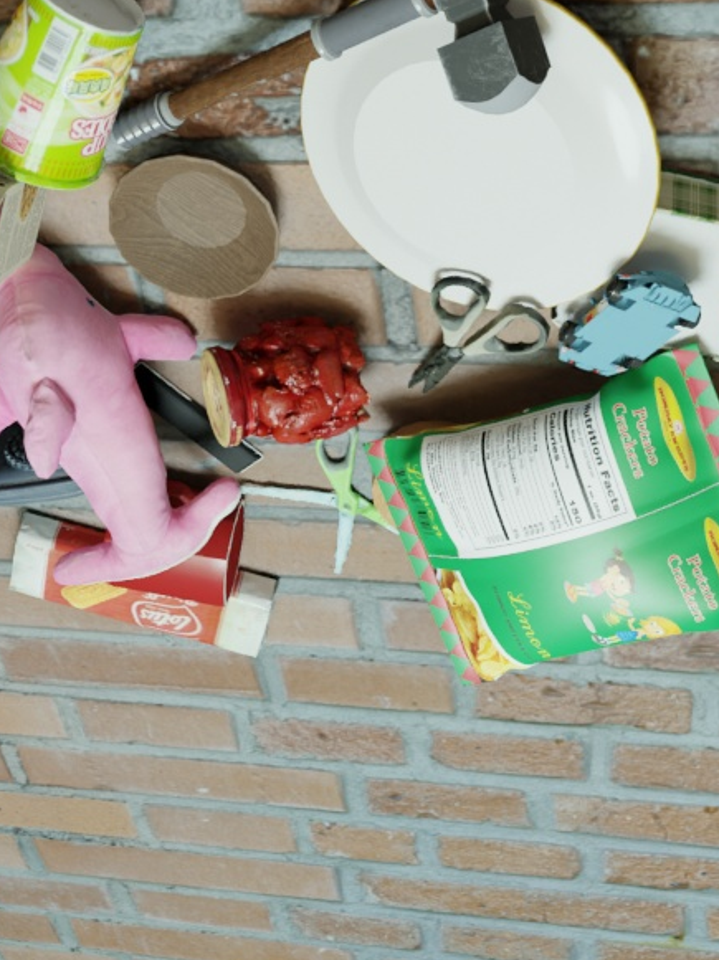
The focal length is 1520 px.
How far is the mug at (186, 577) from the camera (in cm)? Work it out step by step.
Endpoints: (185, 476), (141, 592)
Real size: about 9.7 cm
Size in the image = sqrt((185 - 141)^2 + (592 - 476)^2) = 124 px
Depth = focal length * real size / size in the image = 1520 * 9.7 / 124 = 118.9 cm
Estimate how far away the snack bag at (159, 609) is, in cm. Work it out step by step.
Endpoints: (19, 522), (275, 592)
Real size: about 22.4 cm
Size in the image = sqrt((275 - 19)^2 + (592 - 522)^2) = 265 px
Depth = focal length * real size / size in the image = 1520 * 22.4 / 265 = 128.5 cm
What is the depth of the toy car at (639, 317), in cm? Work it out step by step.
Endpoints: (562, 361), (684, 281)
Real size: about 9.1 cm
Size in the image = sqrt((684 - 562)^2 + (361 - 281)^2) = 146 px
Depth = focal length * real size / size in the image = 1520 * 9.1 / 146 = 94.7 cm
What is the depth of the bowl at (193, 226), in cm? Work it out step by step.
Endpoints: (109, 230), (279, 230)
Real size: about 11.3 cm
Size in the image = 279 - 109 = 170 px
Depth = focal length * real size / size in the image = 1520 * 11.3 / 170 = 101.0 cm
